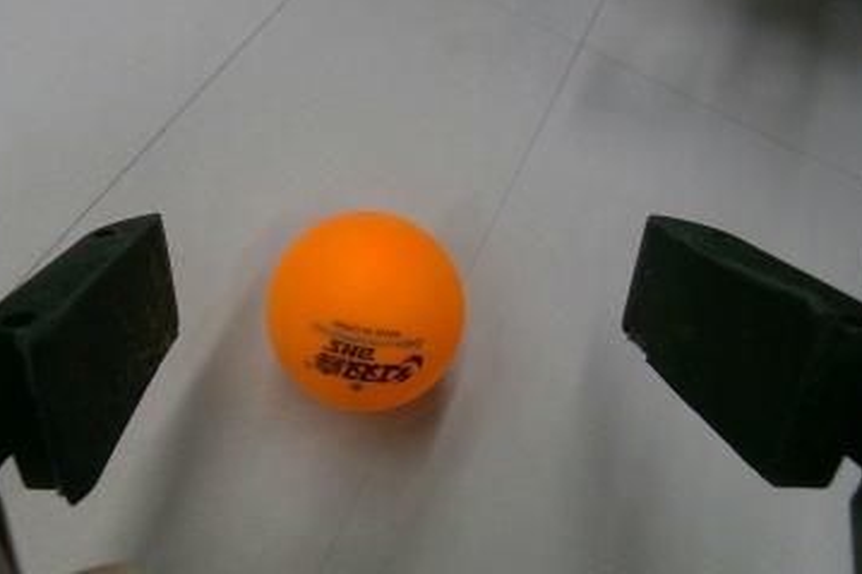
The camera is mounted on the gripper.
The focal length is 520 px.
<question>Any idea how wide the orange table tennis ball seen at 366,291 is in m? Number only.</question>
<answer>0.037</answer>
<question>Checking: how far is the orange table tennis ball seen at 366,291 from my camera right now in m? Number only.</question>
<answer>0.090</answer>
